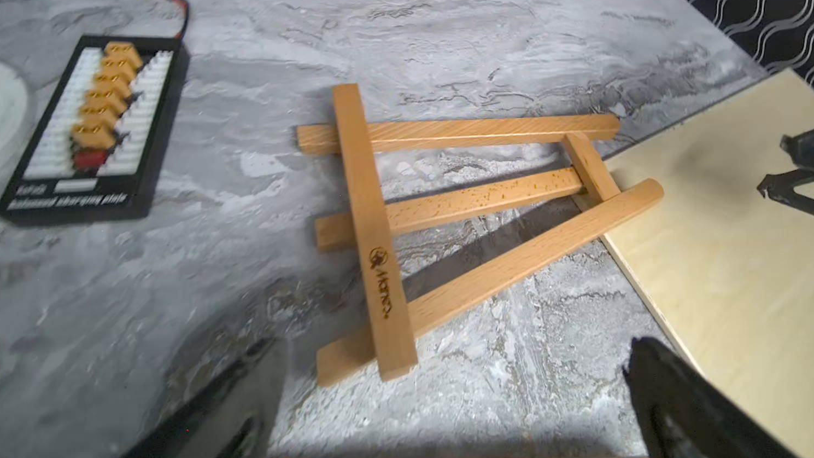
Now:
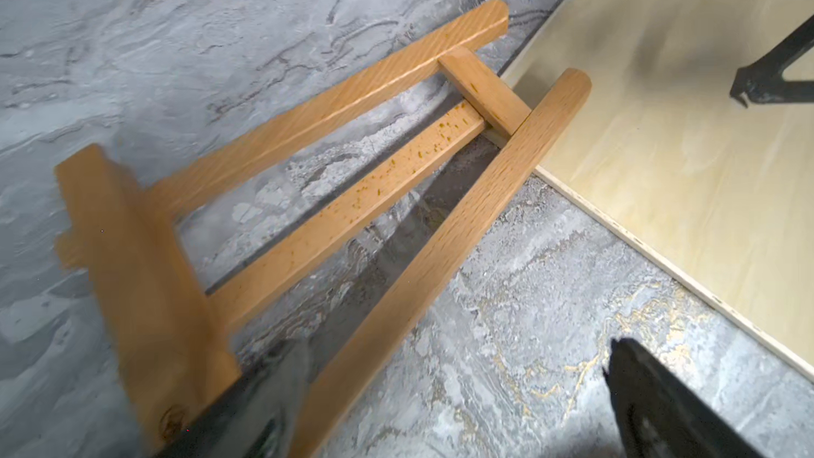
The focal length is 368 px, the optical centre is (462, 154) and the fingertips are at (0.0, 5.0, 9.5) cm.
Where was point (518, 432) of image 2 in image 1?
[546, 401]
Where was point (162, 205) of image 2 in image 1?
[370, 138]
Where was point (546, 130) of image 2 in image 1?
[621, 212]
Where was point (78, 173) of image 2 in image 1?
[344, 95]
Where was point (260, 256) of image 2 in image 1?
[418, 198]
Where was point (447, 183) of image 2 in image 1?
[540, 216]
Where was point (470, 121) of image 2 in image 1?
[573, 182]
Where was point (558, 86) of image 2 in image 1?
[641, 186]
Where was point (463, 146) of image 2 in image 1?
[559, 196]
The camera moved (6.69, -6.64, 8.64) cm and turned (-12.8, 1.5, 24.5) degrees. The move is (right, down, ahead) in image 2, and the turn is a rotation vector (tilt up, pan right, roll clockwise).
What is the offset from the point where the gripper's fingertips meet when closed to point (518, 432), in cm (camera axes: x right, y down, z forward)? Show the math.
Same point in image 1: (546, 401)
Lens distortion: small
Corrected for the turn = (546, 401) rotated by (12.8, -1.5, -24.5) degrees = (597, 250)
Shift in y = 250 - 432 = -182 px
Pixels from centre = 250 - 154 = 96 px
Depth = (focal length * move down - pixels from centre * move ahead) / shift = (368 * (-6.64) - 96 * 8.64) / (-182) = (-2443.52 - 829.44) / (-182) = -3272.96 / (-182) = 18.0 cm
Right of the camera: about 2.8 cm
Down from the camera: about 12.7 cm
Offset = (right, down, depth) - fingertips = (2.8, 12.7, 18.0) - (0.0, 5.0, 9.5) = (2.8, 7.7, 8.5) cm
Between the fingers? no
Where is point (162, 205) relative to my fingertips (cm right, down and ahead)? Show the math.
Same point in image 1: (370, 138)
Lens distortion: small
Corrected for the turn = (370, 138) rotated by (12.8, -1.5, -24.5) degrees = (342, 99)
Shift in x = 342 - 162 = 180 px
Pixels from centre = 342 - 462 = -120 px
Depth = (focal length * move right - pixels from centre * move ahead) / shift = (368 * 6.69 - (-120) * 8.64) / 180 = (2461.92 - (-1036.8)) / 180 = 3498.72 / 180 = 19.4 cm
Right of the camera: about -15.8 cm
Down from the camera: about 2.5 cm
Offset = (right, down, depth) - fingertips = (-15.8, 2.5, 19.4) - (0.0, 5.0, 9.5) = (-15.8, -2.5, 9.9) cm
Between the fingers? no
